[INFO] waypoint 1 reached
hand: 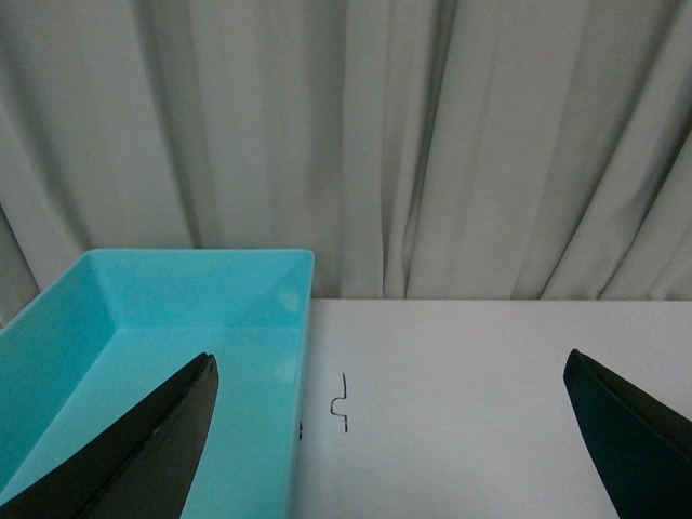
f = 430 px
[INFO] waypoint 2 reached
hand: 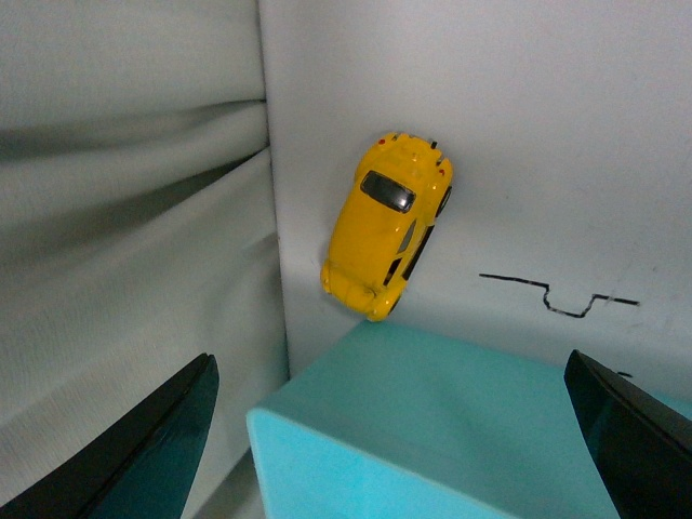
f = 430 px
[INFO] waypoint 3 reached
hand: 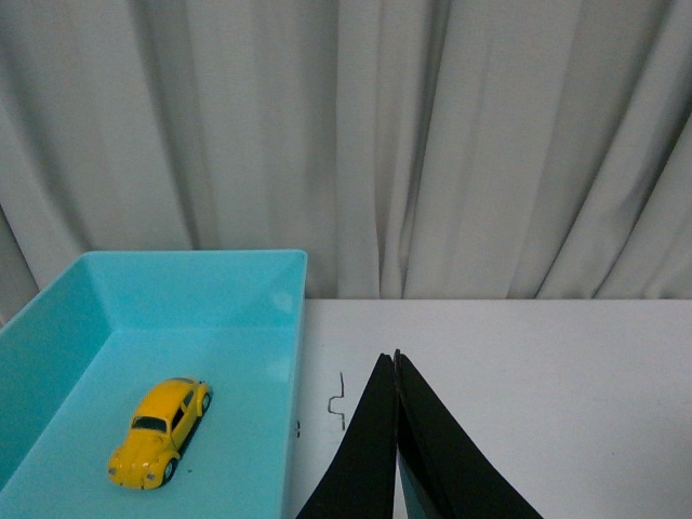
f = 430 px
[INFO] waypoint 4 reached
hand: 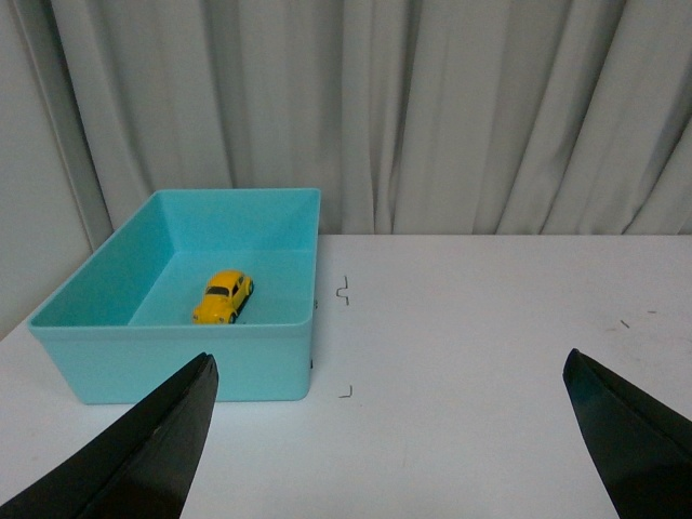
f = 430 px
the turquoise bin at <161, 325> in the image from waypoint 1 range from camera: 49.6 cm
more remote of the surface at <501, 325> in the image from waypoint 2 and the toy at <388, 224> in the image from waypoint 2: the surface at <501, 325> in the image from waypoint 2
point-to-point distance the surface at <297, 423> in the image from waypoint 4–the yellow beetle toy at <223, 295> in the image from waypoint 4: 16.4 cm
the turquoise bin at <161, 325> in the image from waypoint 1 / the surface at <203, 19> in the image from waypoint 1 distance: 32.2 cm
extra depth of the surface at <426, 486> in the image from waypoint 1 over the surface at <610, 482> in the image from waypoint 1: 26.0 cm
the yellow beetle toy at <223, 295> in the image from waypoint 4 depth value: 47.5 cm
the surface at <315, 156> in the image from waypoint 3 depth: 46.4 cm
